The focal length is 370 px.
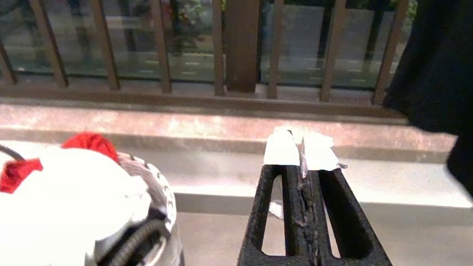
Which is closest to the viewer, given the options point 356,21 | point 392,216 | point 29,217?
point 29,217

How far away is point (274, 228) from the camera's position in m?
0.996

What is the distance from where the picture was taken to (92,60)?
93.5 centimetres

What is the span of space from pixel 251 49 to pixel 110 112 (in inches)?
14.97

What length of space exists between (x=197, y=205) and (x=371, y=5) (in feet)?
2.160

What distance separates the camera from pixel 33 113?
0.956 m

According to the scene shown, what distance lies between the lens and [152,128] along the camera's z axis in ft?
2.988

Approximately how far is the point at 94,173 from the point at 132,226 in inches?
3.86

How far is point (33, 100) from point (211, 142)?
0.464 metres

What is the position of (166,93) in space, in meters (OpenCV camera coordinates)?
(-0.167, -0.094, 0.933)

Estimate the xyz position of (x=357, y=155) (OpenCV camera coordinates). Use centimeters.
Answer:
(28.6, 5.5, 86.1)

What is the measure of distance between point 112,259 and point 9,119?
57.8 cm

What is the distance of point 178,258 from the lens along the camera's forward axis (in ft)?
2.083

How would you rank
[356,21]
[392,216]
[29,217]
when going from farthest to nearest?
1. [392,216]
2. [356,21]
3. [29,217]

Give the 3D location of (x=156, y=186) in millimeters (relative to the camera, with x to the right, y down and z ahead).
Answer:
(-142, 97, 678)

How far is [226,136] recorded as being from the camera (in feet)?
2.907

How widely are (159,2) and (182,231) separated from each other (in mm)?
568

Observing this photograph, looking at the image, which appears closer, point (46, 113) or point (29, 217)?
point (29, 217)

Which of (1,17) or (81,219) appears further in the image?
(1,17)

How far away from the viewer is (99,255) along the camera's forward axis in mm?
531

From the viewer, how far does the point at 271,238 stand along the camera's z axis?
0.977 meters

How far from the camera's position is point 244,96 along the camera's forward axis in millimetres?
922

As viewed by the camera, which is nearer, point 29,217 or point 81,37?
point 29,217
